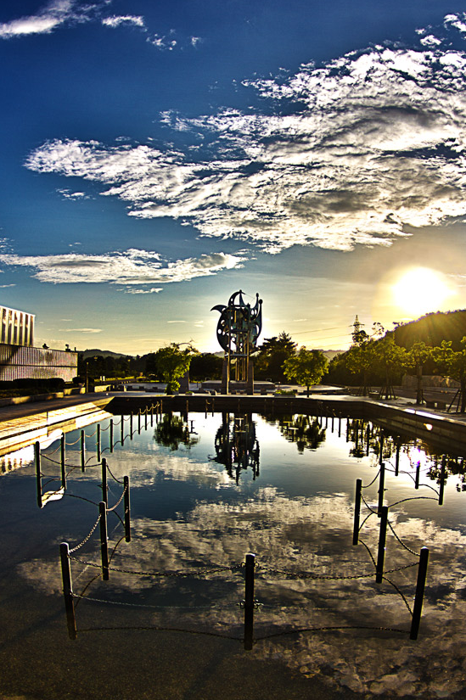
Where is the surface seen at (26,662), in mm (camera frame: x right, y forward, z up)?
(-2344, 6318, -3566)

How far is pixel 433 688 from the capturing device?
229 inches

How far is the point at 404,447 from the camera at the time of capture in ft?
88.7

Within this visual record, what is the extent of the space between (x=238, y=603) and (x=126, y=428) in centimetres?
2660

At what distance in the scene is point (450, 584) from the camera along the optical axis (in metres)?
8.90

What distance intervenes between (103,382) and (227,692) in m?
68.2

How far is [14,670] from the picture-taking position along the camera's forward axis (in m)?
6.14

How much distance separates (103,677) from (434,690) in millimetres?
3559

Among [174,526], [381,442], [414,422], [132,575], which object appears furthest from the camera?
[414,422]

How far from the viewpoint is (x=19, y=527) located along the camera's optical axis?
11.9 m

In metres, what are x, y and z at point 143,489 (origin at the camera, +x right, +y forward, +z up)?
(-2.61, 16.36, -4.13)

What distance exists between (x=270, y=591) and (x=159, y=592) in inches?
67.3

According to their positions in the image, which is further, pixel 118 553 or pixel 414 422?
pixel 414 422

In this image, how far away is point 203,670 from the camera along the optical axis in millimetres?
6159

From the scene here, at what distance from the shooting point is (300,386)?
73902 millimetres

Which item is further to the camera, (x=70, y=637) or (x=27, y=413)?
(x=27, y=413)

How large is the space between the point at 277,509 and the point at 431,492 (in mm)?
5363

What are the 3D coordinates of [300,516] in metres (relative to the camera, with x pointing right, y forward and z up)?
(1.62, 13.24, -4.03)

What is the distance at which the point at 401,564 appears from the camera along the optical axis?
32.4 ft

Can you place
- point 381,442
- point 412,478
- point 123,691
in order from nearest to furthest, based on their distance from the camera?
point 123,691, point 412,478, point 381,442

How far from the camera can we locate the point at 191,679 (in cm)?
598

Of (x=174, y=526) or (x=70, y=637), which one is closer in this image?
(x=70, y=637)

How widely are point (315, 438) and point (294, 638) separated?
23.2m
